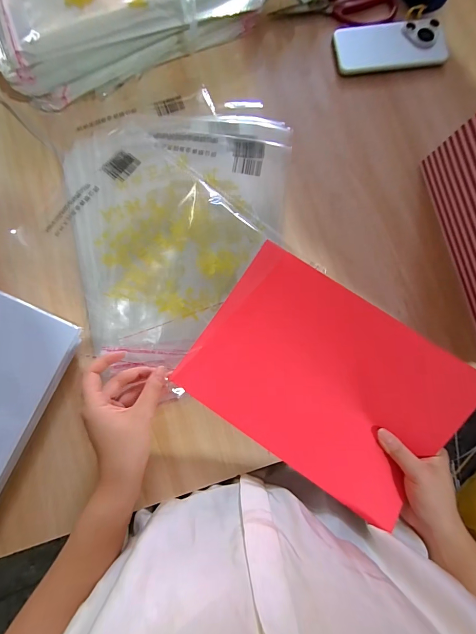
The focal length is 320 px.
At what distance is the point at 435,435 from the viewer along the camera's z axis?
363 mm

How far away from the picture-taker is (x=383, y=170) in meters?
0.462

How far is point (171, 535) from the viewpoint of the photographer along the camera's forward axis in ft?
0.966

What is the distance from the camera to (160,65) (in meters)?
0.472

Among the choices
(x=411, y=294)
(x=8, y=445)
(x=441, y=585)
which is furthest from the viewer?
(x=411, y=294)

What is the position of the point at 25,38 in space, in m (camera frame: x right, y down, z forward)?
(-0.271, -0.357, 0.414)

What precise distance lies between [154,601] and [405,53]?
713mm

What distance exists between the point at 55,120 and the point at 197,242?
0.278 metres

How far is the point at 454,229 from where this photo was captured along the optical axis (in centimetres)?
43.0

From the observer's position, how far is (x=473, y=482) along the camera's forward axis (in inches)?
46.04

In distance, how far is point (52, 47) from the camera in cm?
41.8

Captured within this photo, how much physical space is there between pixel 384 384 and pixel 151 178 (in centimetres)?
40.2

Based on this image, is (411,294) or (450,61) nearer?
(411,294)

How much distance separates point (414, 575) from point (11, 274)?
557 millimetres

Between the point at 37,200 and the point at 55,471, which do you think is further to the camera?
the point at 37,200

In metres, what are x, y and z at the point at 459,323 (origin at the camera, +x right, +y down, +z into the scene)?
(0.298, 0.009, 0.434)

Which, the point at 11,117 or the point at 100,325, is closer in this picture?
the point at 100,325

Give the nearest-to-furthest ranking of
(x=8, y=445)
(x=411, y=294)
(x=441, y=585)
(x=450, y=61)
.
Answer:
(x=441, y=585) < (x=8, y=445) < (x=411, y=294) < (x=450, y=61)

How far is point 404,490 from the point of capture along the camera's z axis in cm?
36.1

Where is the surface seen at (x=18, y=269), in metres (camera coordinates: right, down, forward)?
(-0.293, -0.063, 0.432)

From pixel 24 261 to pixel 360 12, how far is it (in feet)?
2.030

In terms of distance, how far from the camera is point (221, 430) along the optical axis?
0.403m

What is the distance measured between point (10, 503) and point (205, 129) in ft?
1.790
